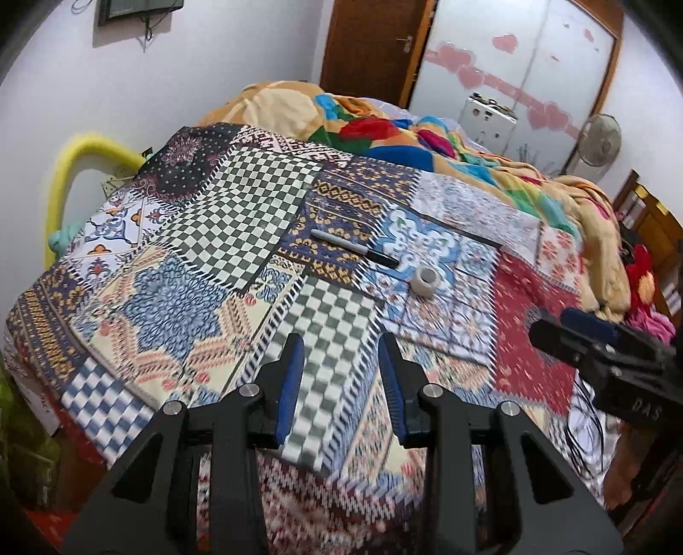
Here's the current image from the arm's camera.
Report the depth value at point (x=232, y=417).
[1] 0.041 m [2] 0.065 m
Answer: [2]
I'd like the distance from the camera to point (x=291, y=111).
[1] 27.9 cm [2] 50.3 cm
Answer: [2]
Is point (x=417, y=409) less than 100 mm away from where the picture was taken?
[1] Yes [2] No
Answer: [1]
